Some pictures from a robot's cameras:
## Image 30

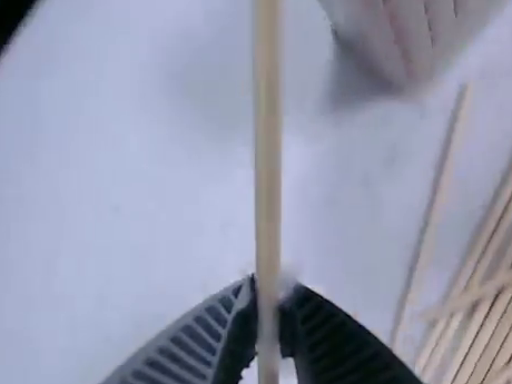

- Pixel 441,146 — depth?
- 264 millimetres
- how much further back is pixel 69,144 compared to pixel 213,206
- 63 millimetres
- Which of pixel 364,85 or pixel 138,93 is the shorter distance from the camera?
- Pixel 364,85
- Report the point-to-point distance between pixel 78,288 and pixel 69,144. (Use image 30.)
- 103 millimetres
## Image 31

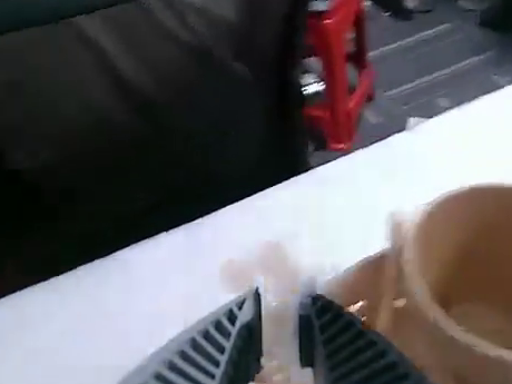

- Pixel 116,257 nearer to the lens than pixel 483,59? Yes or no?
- Yes
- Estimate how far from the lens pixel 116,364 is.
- 364 millimetres
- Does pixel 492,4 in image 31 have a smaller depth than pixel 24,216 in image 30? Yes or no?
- No
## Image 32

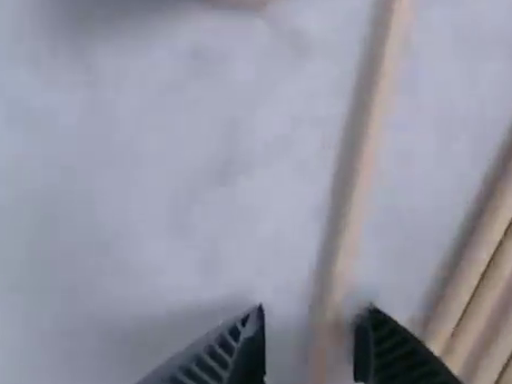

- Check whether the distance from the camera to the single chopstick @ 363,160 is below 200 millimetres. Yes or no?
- Yes
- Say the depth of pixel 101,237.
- 141 millimetres
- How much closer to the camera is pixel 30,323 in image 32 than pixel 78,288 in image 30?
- 201 millimetres
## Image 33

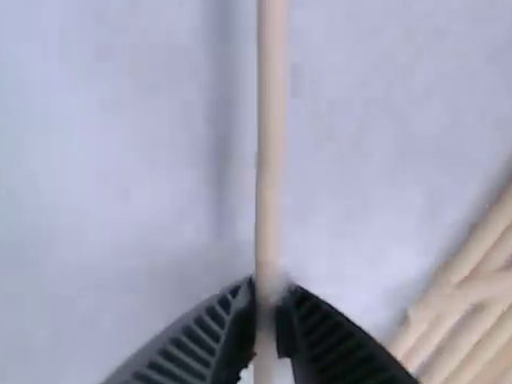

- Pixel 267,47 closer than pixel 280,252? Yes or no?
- Yes
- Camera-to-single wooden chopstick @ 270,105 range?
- 126 millimetres
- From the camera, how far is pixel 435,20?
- 116 millimetres
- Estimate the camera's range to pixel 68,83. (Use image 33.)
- 129 millimetres
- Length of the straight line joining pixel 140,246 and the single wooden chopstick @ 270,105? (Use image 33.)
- 55 millimetres
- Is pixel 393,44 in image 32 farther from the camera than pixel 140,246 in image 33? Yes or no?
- No
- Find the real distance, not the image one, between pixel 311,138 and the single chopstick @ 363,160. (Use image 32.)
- 15 millimetres
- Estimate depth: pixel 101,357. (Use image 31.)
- 370 millimetres
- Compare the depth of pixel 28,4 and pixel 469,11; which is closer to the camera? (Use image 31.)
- Pixel 28,4
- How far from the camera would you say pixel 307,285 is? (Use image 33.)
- 148 millimetres
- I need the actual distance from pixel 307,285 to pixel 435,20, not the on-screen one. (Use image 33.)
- 79 millimetres
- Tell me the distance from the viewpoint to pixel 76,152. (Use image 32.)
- 137 millimetres
